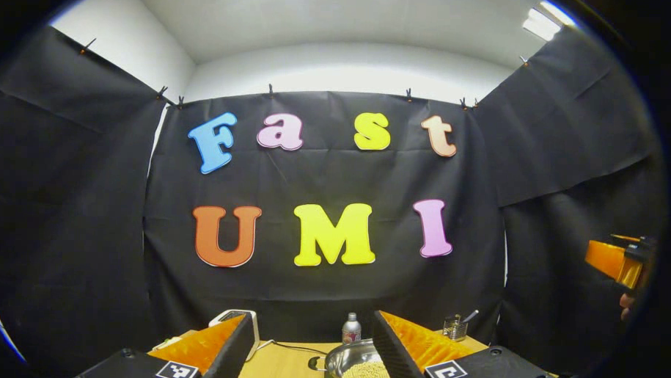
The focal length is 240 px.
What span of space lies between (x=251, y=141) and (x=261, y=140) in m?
0.047

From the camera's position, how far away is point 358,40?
2472mm

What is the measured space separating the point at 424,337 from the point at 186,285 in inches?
40.58

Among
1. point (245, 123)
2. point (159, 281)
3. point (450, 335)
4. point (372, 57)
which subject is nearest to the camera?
point (450, 335)

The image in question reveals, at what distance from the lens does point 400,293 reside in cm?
87.0

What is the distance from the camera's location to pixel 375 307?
84.8cm

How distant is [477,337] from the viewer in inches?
28.43

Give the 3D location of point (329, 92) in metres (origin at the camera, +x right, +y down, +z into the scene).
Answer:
(-0.025, -0.644, 1.266)

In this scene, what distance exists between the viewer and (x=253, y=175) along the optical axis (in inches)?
39.88

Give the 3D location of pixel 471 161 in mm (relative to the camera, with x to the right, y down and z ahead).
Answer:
(742, -192, 1121)

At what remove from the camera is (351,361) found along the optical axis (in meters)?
0.430

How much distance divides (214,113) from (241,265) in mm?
913

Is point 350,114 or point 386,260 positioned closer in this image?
point 386,260

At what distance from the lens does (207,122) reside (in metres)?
1.078

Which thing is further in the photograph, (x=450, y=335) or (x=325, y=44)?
(x=325, y=44)

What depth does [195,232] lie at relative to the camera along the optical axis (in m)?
0.874

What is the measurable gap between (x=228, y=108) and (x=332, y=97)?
1.905 ft

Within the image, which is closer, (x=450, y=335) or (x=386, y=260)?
(x=450, y=335)

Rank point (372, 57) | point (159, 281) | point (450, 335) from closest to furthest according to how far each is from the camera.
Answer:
point (450, 335), point (159, 281), point (372, 57)

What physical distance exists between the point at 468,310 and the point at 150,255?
4.842 feet

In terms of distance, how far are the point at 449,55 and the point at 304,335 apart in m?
3.484

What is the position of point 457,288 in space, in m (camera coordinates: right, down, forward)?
(0.556, 0.479, 0.851)

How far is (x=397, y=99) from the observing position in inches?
51.13
